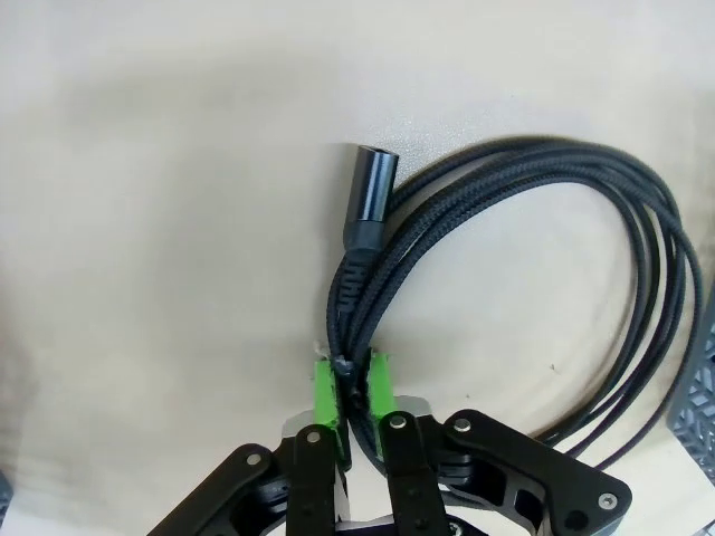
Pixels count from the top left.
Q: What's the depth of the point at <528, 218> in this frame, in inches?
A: 6
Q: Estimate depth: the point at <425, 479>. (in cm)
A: 8
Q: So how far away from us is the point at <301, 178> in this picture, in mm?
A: 129
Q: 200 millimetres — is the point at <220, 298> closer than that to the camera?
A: Yes.
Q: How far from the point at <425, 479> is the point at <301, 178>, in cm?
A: 10
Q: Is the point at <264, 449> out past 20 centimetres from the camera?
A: No.
